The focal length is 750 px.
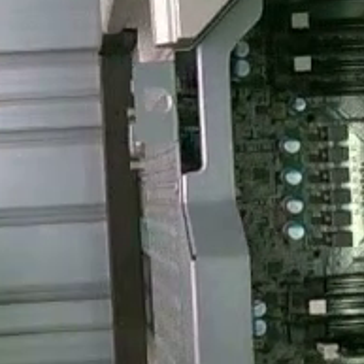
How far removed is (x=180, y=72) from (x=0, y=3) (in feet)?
0.580

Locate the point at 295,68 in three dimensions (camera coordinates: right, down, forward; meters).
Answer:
(0.051, -0.052, 0.356)

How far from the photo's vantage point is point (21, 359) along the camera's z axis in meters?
0.368

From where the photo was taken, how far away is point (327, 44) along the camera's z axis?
36.9cm

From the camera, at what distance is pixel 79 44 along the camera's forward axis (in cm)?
37.5

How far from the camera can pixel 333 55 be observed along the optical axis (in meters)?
0.370

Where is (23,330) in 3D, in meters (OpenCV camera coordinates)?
(-0.081, 0.076, 0.368)

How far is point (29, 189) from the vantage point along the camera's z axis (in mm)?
370

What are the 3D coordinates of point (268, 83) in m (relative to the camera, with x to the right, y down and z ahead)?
(0.041, -0.047, 0.369)

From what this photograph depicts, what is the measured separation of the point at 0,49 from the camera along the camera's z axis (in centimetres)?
36.9

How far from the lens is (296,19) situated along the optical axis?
1.166ft

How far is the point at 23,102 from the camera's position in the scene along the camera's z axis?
0.370 metres

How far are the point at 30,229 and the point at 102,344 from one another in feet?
0.226

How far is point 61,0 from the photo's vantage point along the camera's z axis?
0.374m
